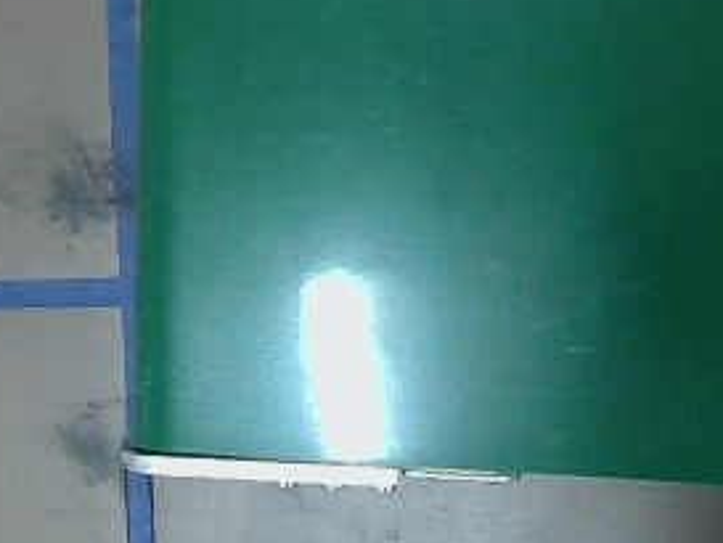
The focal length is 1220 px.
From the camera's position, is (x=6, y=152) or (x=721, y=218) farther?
(x=6, y=152)

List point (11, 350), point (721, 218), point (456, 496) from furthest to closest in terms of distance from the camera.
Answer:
point (11, 350), point (456, 496), point (721, 218)

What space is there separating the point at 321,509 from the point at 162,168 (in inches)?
5.44

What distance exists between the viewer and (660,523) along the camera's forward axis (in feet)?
1.337

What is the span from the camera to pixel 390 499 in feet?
1.397

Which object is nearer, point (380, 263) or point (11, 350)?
point (380, 263)

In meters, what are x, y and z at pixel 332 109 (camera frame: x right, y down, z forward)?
(-0.008, -0.045, 0.351)

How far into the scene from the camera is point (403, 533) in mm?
426

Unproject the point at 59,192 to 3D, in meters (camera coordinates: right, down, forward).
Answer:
(-0.101, -0.027, 0.441)

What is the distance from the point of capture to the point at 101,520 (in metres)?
0.448

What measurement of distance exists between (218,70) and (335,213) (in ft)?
0.168

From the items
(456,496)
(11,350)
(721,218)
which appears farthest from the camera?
(11,350)

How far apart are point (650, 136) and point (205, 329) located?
13.8 centimetres

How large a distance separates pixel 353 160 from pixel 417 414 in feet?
0.245

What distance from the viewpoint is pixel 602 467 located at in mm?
343

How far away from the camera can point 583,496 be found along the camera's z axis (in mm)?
412

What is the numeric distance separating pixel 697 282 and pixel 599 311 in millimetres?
29

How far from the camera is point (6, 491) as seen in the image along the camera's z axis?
0.454 meters

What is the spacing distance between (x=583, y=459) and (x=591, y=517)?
7.6 cm

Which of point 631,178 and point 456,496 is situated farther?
point 456,496

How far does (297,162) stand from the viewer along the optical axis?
355 millimetres

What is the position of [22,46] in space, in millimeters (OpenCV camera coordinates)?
(-112, -76, 439)

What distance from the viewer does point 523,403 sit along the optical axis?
347 mm
